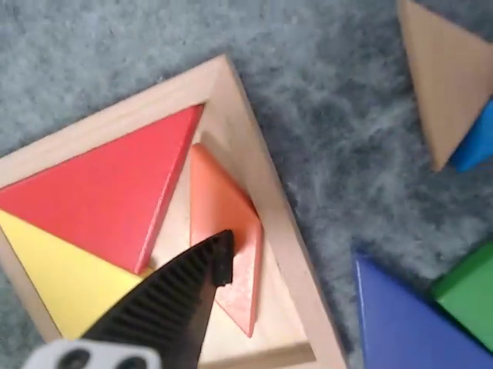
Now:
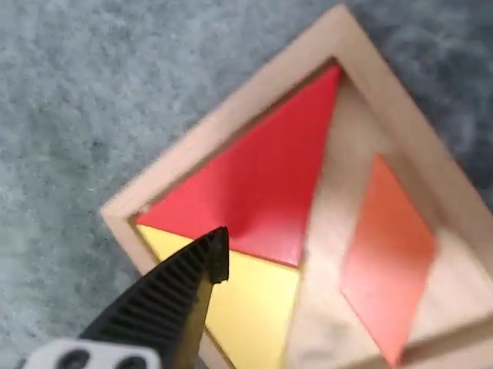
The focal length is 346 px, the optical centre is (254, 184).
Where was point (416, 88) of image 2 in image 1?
[292, 128]
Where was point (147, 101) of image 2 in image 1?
[34, 88]
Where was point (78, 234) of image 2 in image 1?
out of view
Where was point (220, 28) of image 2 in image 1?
[117, 30]
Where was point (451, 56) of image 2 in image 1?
[323, 106]
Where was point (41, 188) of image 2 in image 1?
out of view
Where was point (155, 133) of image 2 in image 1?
[41, 122]
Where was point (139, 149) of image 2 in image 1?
[22, 136]
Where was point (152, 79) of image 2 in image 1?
[42, 66]
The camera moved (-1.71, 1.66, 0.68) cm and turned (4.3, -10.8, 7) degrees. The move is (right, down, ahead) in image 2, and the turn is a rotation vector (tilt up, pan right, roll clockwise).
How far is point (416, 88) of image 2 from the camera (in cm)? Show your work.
Same point in image 1: (292, 128)
Lens distortion: small
Without the rotation = (292, 128) rotated by (-4.3, 10.8, -7) degrees = (353, 144)
Parallax in x = 353 - 416 = -63 px
Pixels from centre = 353 - 254 = 99 px
Depth = (focal length · move right - pixels from centre · move ahead) / parallax = (346 · (-1.71) - 99 · 0.68) / (-63) = (-591.66 - 67.32) / (-63) = -658.98 / (-63) = 10.5 cm
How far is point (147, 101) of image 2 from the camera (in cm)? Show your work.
Same point in image 1: (34, 88)
Lens distortion: small
Without the rotation = (34, 88) rotated by (-4.3, 10.8, -7) degrees = (112, 144)
Parallax in y = 144 - 101 = 43 px
Pixels from centre = 144 - 184 = -40 px
Depth = (focal length · move down - pixels from centre · move ahead) / parallax = (346 · 1.66 - (-40) · 0.68) / 43 = (574.36 - (-27.2)) / 43 = 601.56 / 43 = 14.0 cm
